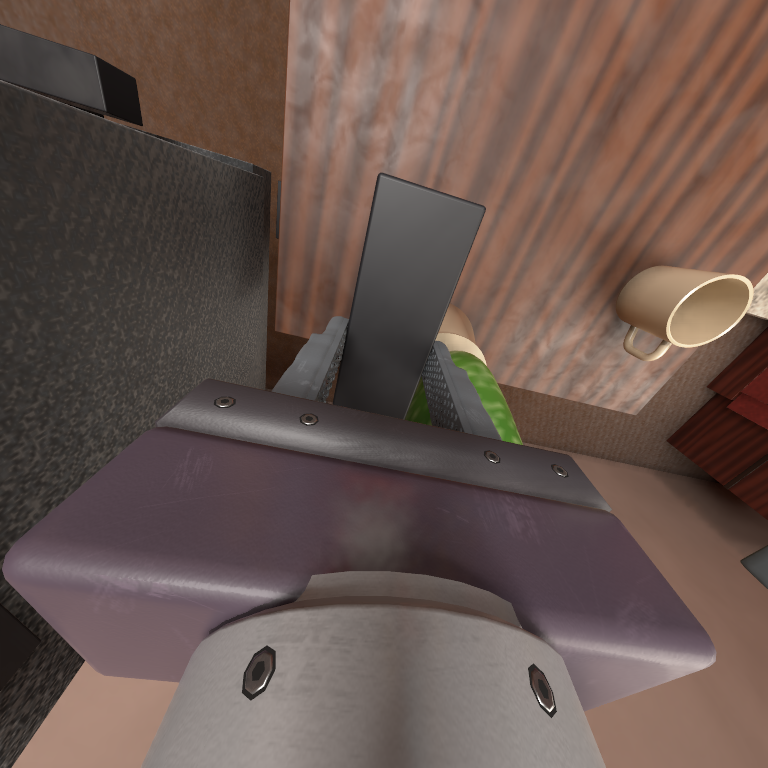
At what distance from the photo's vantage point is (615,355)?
46.3 cm

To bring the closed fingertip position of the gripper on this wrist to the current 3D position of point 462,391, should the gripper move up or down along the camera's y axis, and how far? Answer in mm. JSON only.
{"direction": "down", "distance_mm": 30}

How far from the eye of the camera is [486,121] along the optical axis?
1.028 feet

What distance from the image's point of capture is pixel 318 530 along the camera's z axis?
0.045 m

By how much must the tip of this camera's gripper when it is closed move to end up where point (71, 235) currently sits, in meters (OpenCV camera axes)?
(-0.238, -0.086, 0.019)

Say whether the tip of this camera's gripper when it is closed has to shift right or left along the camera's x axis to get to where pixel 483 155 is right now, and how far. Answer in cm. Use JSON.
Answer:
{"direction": "right", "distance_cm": 12.0}

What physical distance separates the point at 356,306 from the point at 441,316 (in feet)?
0.165

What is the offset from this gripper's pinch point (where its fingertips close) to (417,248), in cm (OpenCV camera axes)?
(1.6, -4.4, -4.4)

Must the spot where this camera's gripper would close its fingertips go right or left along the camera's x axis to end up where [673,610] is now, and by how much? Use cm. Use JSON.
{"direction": "right", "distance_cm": 5.1}

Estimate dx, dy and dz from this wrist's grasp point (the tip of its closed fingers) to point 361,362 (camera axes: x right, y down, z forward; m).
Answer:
(-0.017, 0.012, -0.008)

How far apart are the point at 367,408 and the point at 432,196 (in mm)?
131

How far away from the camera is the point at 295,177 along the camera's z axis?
1.123ft

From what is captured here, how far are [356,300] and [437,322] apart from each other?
0.049 meters

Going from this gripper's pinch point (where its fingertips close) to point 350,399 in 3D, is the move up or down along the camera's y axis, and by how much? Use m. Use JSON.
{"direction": "down", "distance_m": 0.037}

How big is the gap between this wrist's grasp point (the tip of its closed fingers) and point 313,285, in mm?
280

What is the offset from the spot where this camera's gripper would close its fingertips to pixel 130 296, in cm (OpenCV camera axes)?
(-25.1, -6.0, 8.0)

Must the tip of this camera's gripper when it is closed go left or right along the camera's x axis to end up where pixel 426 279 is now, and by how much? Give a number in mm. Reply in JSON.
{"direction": "right", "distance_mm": 22}

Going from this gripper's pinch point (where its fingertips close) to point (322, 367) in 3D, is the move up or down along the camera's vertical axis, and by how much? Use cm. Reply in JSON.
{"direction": "down", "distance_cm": 1.9}

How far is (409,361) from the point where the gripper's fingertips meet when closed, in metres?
0.021

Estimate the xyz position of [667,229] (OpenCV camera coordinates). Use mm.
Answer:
(387, -211, 367)
